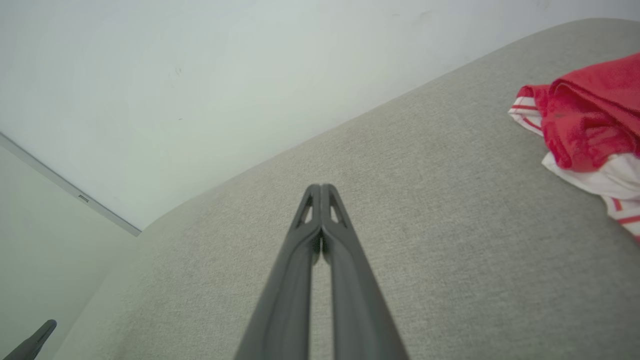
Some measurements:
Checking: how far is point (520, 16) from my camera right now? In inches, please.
Maybe 18.3 inches.
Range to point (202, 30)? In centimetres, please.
Around 53.7 centimetres.
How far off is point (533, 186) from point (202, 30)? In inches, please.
Roughly 25.6 inches.
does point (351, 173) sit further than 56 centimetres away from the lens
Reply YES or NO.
NO
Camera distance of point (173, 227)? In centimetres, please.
Somewhere near 52.6 centimetres.
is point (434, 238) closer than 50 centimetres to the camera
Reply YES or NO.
YES
